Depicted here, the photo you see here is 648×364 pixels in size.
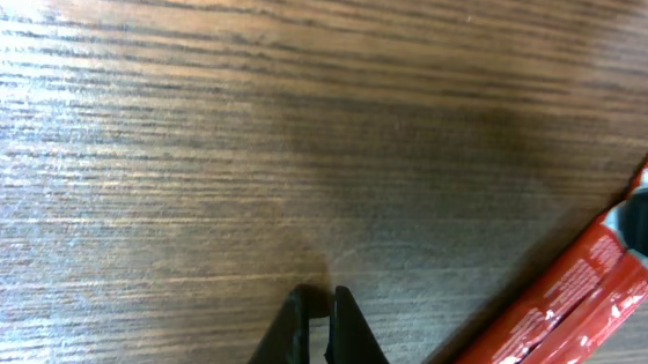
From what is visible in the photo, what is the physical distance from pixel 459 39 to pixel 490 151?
3.2 centimetres

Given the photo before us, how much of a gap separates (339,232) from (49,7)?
0.259 feet

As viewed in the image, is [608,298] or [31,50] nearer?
[31,50]

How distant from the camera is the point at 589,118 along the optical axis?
112 millimetres

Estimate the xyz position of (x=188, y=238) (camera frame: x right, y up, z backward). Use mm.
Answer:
(-32, -13, -88)

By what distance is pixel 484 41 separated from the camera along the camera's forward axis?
0.097 metres

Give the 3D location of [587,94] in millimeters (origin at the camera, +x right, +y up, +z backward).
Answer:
(78, 26, -110)

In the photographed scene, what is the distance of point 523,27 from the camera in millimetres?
100

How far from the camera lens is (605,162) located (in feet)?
0.383

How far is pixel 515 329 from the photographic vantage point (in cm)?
11.3

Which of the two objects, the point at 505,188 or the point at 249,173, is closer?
the point at 249,173

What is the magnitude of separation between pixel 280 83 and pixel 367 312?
0.066 m

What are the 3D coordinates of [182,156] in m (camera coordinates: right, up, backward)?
(-0.032, 0.006, -0.084)

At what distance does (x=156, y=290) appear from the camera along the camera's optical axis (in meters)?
0.088

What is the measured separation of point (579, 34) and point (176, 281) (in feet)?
0.416

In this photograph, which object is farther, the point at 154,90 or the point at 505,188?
the point at 505,188

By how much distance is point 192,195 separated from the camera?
0.086 meters

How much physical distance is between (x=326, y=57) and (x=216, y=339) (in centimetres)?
7.5

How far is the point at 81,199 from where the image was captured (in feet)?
0.263

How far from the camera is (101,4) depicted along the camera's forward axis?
0.242ft

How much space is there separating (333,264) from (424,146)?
0.039 m
